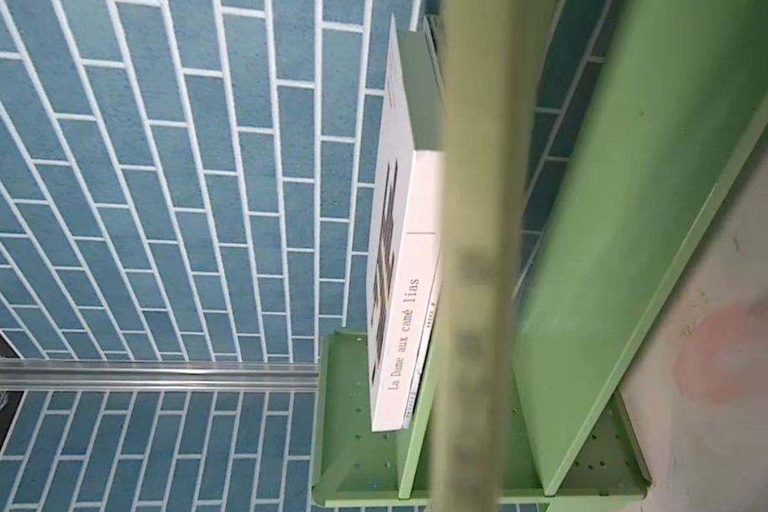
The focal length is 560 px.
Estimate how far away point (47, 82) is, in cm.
50.4
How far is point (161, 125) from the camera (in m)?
0.553
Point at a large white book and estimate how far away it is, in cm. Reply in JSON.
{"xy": [403, 256], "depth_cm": 35.5}
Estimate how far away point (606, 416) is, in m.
0.661
